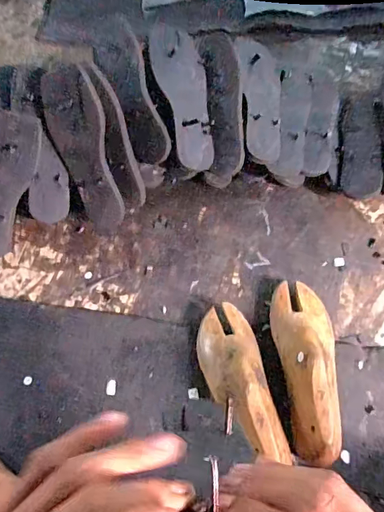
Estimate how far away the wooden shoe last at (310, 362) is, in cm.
53.2
